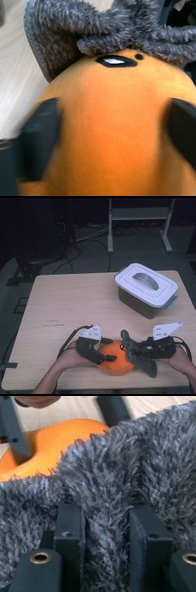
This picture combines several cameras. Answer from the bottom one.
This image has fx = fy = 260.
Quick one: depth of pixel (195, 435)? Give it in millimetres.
Estimated at 96 millimetres.
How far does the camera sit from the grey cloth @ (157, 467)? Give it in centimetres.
9.4 centimetres or so.
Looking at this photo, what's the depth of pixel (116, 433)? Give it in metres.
About 0.089 metres.
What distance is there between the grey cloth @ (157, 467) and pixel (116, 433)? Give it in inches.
It comes to 0.7 inches.
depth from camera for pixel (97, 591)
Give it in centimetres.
The depth is 8.8 centimetres.
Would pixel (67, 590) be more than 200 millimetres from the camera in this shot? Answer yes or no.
No.
